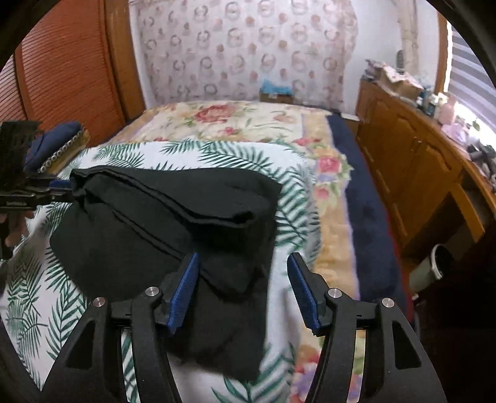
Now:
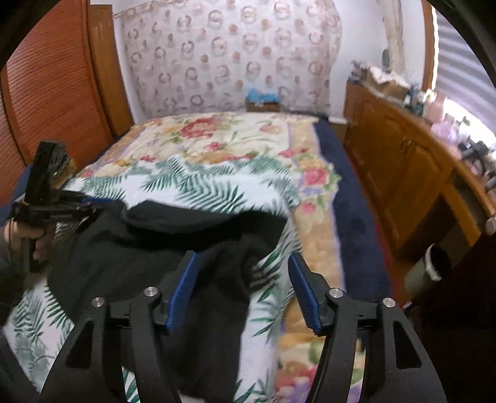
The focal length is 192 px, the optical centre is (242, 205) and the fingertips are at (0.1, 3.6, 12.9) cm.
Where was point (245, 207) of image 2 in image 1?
[270, 170]
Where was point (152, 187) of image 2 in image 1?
[174, 150]
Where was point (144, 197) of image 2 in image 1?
[165, 158]
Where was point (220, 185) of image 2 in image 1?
[244, 150]
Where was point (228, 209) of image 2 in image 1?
[255, 169]
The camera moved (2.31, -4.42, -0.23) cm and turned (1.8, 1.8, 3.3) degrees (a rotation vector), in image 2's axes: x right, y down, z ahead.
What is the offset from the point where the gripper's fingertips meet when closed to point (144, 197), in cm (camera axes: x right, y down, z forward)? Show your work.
Same point in image 1: (165, 158)
Lens distortion: too large to triangulate
Estimated depth ≈ 27.9 cm
Right of the camera ≈ -15.8 cm
Down from the camera ≈ -1.3 cm
From the fingertips = (right, down, depth) - fingertips = (-15.8, -1.3, 27.9) - (0.1, 3.6, 12.9) = (-15.9, -4.9, 15.0) cm
Would the fingertips close on that exact spot? no
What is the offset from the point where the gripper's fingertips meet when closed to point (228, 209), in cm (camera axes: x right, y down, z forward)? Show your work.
Same point in image 1: (255, 169)
Lens distortion: small
Corrected for the turn = (255, 169) rotated by (-1.8, -1.8, -3.3) degrees = (247, 175)
Parallax in y = 175 - 209 = -34 px
Pixels from centre = 175 - 205 = -30 px
Depth = (focal length * move down - pixels from centre * move ahead) / parallax = (192 * (-4.42) - (-30) * (-0.23)) / (-34) = (-848.64 - 6.9) / (-34) = -855.54 / (-34) = 25.2 cm
Right of the camera = (x - centre x) * depth / focal length = (228 - 242) * 25.2 / 192 = -1.8 cm
Down from the camera = (y - centre y) * depth / focal length = (209 - 205) * 25.2 / 192 = 0.5 cm
From the fingertips = (right, down, depth) - fingertips = (-1.8, 0.5, 25.2) - (0.1, 3.6, 12.9) = (-1.9, -3.1, 12.3) cm
Would the fingertips close on that exact spot? no
